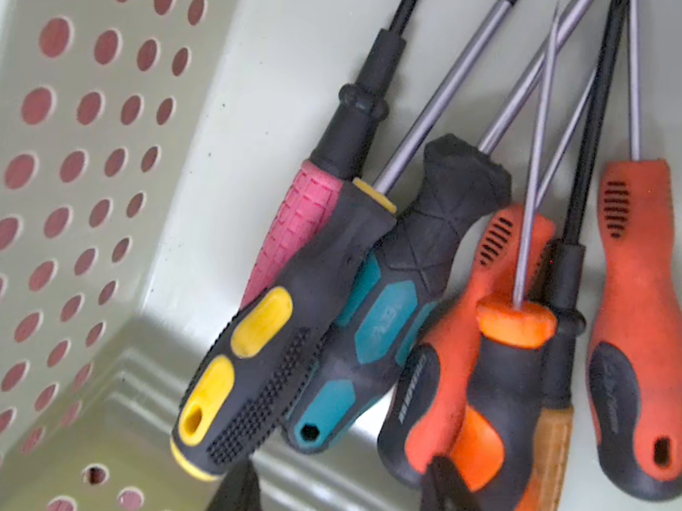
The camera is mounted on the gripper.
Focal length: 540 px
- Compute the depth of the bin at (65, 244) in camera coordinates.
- 151 millimeters
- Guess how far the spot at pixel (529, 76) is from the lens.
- 150 millimeters
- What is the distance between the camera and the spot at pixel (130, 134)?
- 154 millimeters
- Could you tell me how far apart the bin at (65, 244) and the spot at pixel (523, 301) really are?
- 125 millimeters
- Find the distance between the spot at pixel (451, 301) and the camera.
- 170 millimeters
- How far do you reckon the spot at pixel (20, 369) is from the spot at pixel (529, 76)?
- 163 millimeters
